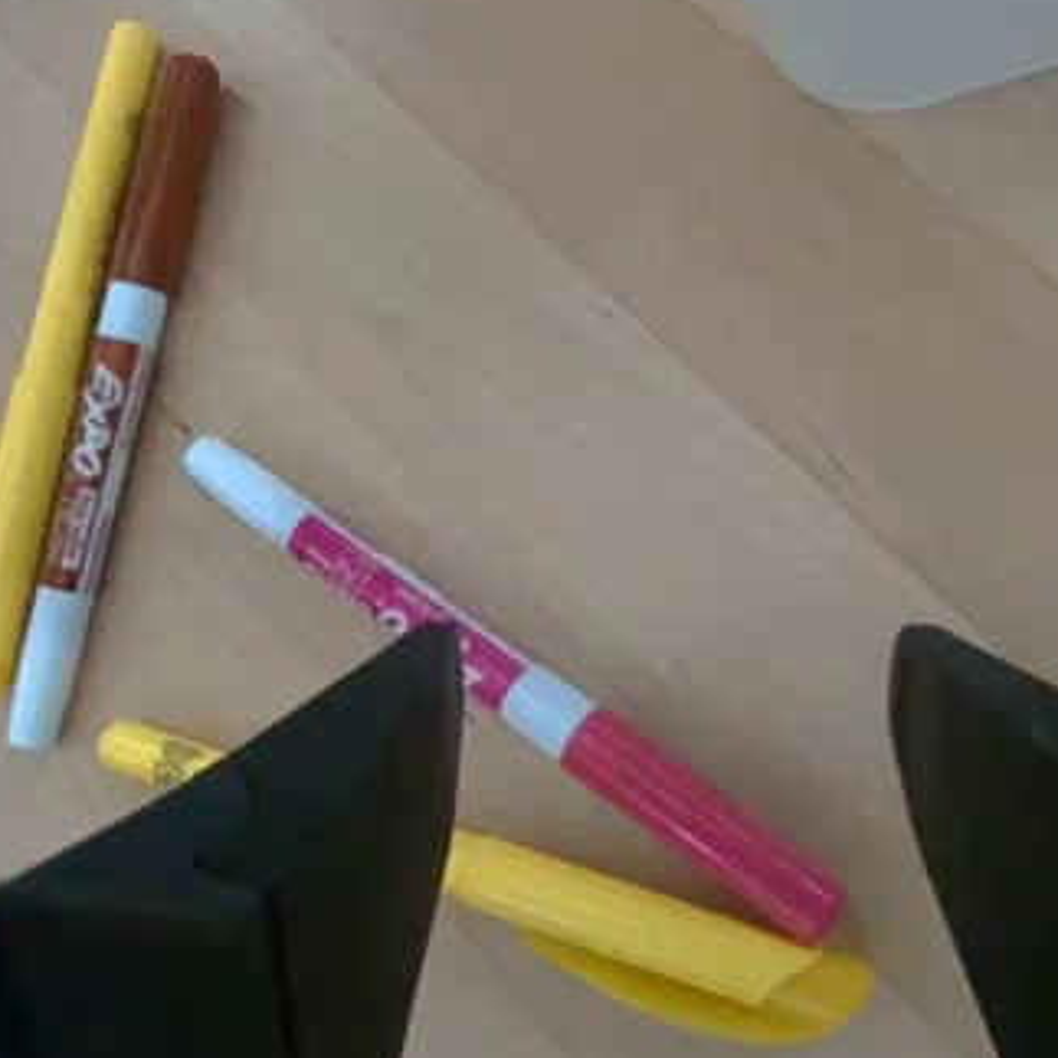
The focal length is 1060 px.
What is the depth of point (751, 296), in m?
0.18
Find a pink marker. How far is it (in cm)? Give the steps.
Location: (574, 728)
Opposite edges: (190, 448), (838, 922)
Apparent size = √((838 - 190)² + (922 - 448)²) = 803 px
Real size ≈ 13.7 cm
Distance = focal length · real size / apparent size = 1060 · 13.7 / 803 = 18.1 cm
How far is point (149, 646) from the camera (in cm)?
19.9
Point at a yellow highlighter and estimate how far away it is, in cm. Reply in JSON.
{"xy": [1, 525], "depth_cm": 20.1}
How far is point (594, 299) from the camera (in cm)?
18.4
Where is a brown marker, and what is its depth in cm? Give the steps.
Location: (152, 234)
Opposite edges: (33, 749), (194, 57)
Apparent size = √((194 - 33)² + (749 - 57)²) = 710 px
Real size ≈ 13.6 cm
Distance = focal length · real size / apparent size = 1060 · 13.6 / 710 = 20.3 cm
